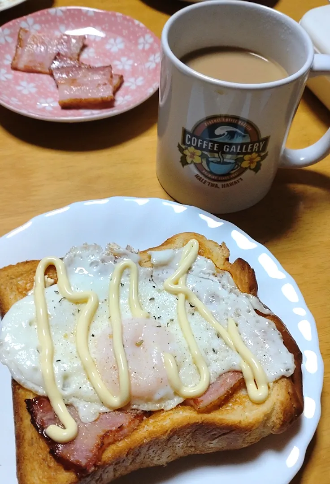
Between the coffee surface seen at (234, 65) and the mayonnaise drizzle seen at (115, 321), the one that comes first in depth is the mayonnaise drizzle.
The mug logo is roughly 4.9 centimeters across.
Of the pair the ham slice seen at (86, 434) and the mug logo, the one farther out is the mug logo.
